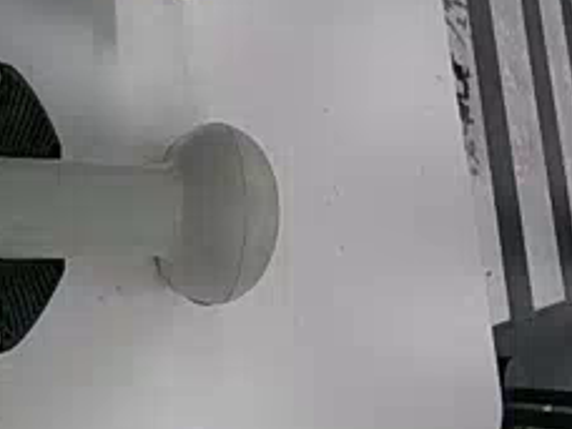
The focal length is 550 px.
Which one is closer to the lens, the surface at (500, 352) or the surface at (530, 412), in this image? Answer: the surface at (530, 412)
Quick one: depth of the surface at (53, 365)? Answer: 0.20 m
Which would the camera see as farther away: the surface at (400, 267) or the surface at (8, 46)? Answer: the surface at (400, 267)
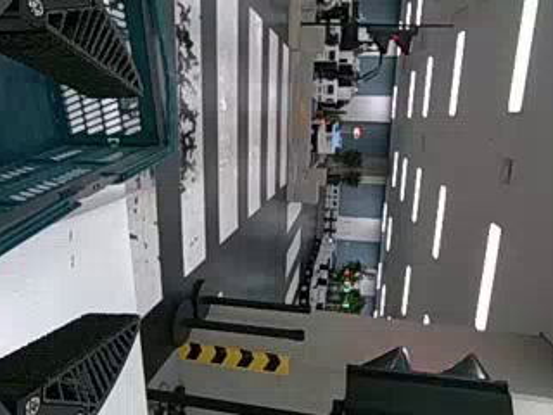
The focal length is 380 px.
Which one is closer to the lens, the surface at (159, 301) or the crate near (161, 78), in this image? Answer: the crate near (161, 78)
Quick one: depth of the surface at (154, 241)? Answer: 2.26 m
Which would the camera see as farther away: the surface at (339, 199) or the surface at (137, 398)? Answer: the surface at (339, 199)
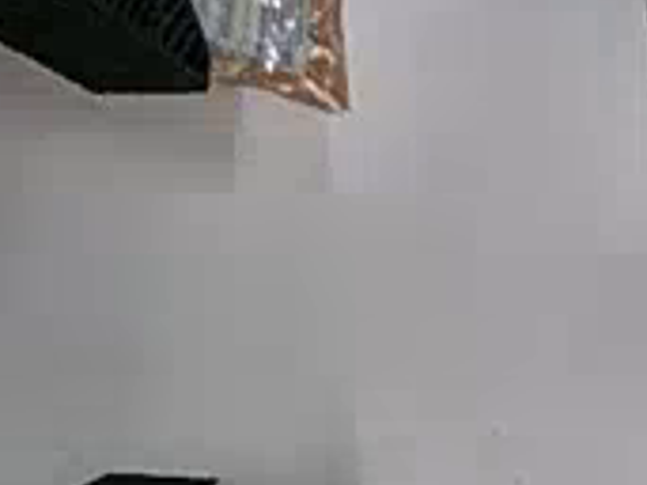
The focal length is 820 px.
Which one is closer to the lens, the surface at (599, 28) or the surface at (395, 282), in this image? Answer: the surface at (395, 282)
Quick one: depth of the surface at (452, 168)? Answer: 0.44 m
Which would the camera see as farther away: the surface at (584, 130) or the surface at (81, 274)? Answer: the surface at (584, 130)
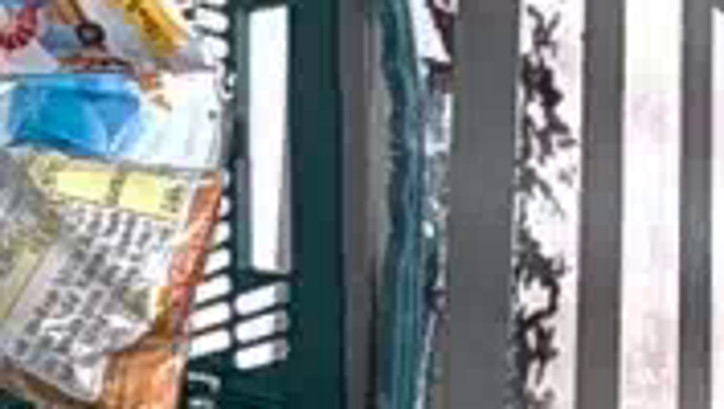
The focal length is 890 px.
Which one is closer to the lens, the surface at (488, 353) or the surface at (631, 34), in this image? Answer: the surface at (488, 353)
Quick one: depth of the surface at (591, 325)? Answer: 2.73 m
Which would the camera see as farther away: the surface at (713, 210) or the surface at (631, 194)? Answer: the surface at (713, 210)
